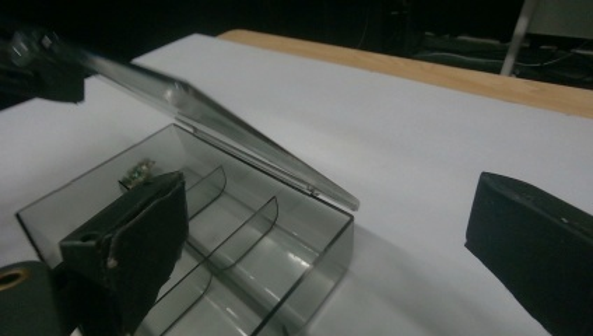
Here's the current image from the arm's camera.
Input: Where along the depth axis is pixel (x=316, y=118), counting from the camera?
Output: 12.5 inches
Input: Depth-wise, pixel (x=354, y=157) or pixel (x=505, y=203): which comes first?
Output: pixel (x=505, y=203)
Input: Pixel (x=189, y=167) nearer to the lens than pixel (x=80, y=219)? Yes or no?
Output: no
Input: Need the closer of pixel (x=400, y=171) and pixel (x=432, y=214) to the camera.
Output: pixel (x=432, y=214)
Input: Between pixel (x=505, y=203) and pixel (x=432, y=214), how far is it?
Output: 5.8 inches
